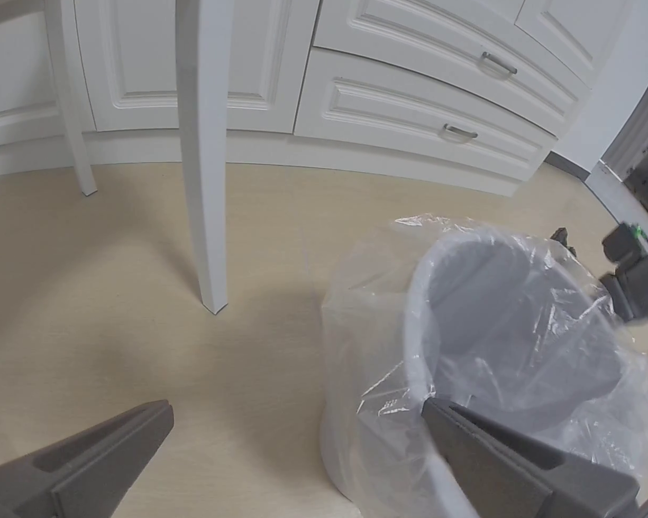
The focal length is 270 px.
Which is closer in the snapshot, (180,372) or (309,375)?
(180,372)

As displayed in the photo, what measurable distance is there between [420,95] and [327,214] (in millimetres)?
329

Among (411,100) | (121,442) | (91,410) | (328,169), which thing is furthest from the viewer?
(328,169)

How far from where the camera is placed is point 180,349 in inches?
11.76

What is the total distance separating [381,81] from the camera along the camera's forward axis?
486 mm

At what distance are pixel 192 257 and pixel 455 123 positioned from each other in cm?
64.2

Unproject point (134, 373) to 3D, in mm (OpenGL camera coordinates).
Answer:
(-223, -136, -262)

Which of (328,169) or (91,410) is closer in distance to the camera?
(91,410)

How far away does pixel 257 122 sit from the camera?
502 millimetres

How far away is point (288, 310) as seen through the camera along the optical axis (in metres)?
0.38

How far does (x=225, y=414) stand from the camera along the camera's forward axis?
0.880 ft

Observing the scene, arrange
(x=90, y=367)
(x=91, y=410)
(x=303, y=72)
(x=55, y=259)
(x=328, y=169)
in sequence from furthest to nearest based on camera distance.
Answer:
(x=328, y=169) > (x=303, y=72) > (x=55, y=259) > (x=90, y=367) > (x=91, y=410)

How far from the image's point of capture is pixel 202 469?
224mm

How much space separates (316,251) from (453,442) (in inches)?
15.86

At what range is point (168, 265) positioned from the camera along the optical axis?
36.8 centimetres

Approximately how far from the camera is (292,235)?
475 mm

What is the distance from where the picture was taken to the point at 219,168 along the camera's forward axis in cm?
19.6

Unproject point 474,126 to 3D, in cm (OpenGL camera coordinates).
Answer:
(37.7, 32.9, -60.5)

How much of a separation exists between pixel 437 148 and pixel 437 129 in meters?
0.06

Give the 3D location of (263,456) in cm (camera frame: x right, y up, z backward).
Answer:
(-6.2, -21.6, -25.1)

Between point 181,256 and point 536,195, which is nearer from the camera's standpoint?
point 181,256

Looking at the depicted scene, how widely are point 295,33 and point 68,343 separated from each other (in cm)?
58.1

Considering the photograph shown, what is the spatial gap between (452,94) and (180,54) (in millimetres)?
594
